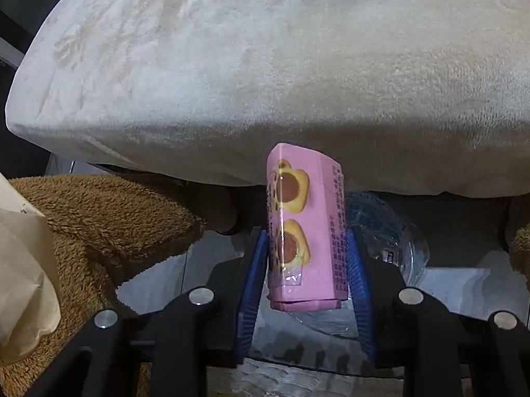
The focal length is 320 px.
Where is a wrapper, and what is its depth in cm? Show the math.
Position in the image: (304, 231)
Edge pixels: (268, 227), (346, 226)
Size in the image = √((346 - 268)² + (227 - 226)²) = 78 px
True size ≈ 3.0 cm
Distance = focal length × true size / size in the image = 320 × 3.0 / 78 = 12.3 cm
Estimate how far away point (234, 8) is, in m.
0.26
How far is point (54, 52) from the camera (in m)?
0.35
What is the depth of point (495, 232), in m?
0.54
